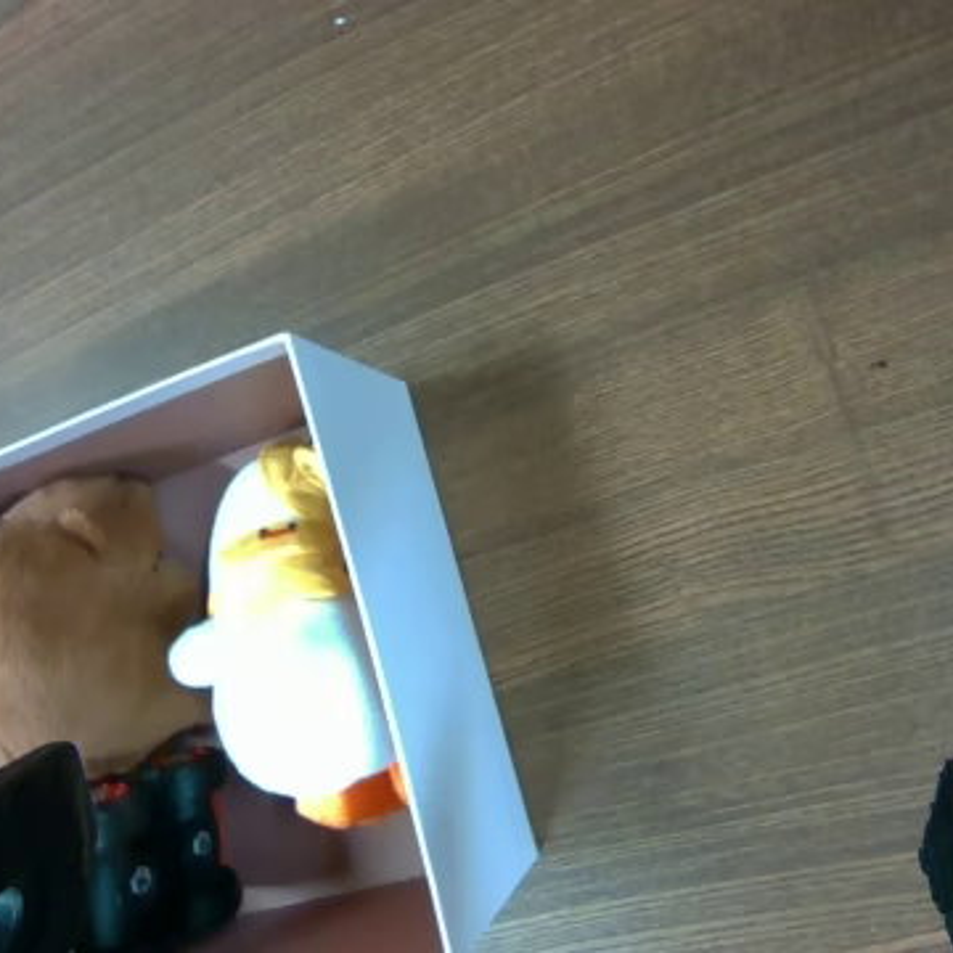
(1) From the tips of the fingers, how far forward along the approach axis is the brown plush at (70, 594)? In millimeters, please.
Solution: 173
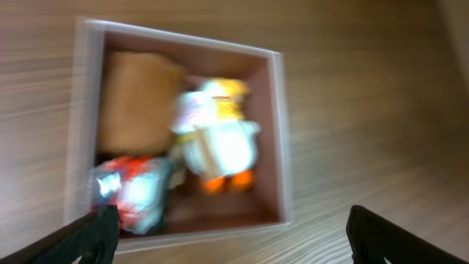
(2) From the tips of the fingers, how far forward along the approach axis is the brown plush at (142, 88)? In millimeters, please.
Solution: 137
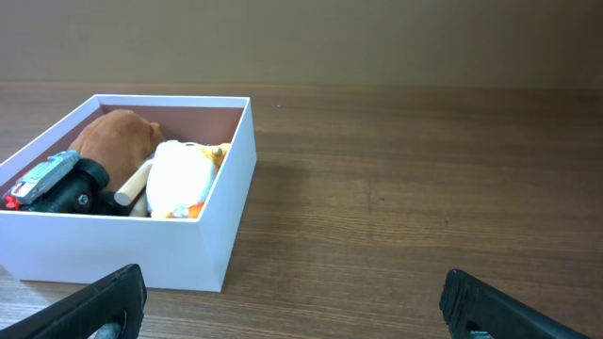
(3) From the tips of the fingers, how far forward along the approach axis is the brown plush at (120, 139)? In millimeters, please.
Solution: 219
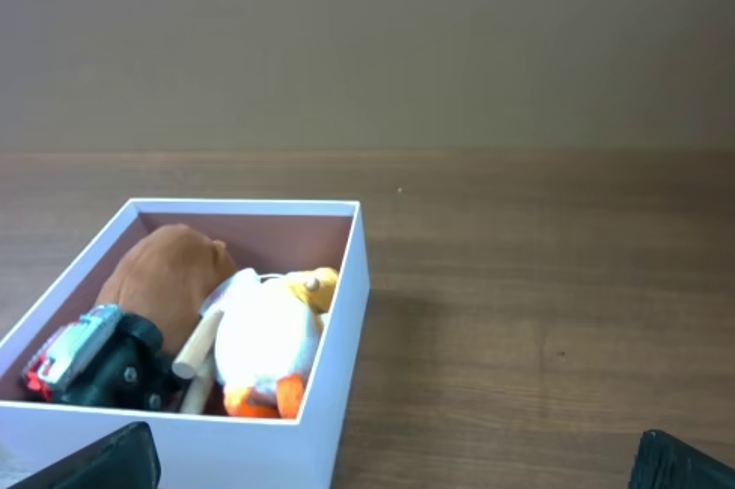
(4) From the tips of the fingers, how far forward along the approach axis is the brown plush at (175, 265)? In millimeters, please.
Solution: 238
